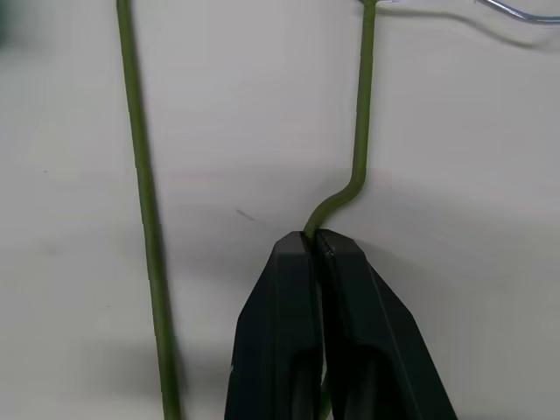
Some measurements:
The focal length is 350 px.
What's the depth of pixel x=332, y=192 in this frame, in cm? 10.4 centimeters
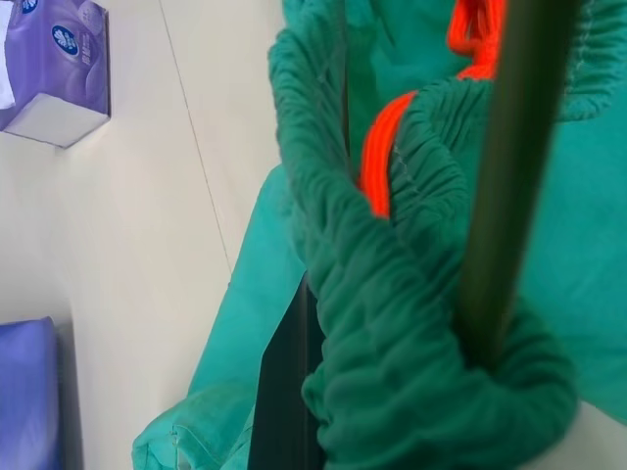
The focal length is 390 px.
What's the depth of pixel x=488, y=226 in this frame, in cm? 6.7 centimeters
